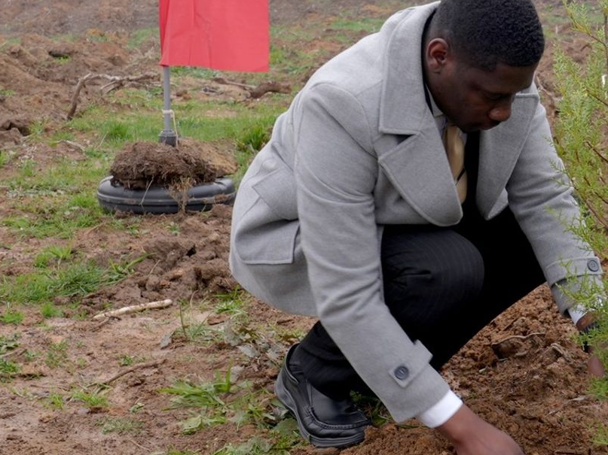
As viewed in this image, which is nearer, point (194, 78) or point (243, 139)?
point (243, 139)

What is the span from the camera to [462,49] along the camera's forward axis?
80.9 inches

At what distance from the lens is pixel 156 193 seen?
5.43m

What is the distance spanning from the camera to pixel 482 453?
2.09 meters

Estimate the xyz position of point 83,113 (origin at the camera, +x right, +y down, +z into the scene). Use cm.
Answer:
(-223, -117, 930)

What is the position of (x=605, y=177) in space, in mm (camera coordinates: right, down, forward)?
(754, -124, 2195)

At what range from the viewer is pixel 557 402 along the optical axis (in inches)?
114

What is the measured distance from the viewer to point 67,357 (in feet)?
12.1

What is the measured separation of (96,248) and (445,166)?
305 centimetres

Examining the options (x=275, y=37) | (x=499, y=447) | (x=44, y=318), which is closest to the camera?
(x=499, y=447)

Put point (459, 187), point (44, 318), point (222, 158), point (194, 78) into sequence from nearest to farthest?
point (459, 187) → point (44, 318) → point (222, 158) → point (194, 78)

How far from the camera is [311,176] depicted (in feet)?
7.34

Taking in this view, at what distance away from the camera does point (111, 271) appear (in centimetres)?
458

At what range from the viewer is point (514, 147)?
95.2 inches

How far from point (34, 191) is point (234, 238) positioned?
377 cm

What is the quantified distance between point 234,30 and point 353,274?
3.48 meters

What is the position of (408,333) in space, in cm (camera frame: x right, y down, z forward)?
(30, 30, 254)

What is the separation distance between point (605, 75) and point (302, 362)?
1.29 metres

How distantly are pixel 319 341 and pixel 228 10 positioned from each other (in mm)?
3187

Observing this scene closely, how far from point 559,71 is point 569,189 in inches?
17.6

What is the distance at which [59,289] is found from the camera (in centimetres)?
439

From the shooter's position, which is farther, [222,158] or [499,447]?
[222,158]

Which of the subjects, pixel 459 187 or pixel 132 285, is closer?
pixel 459 187
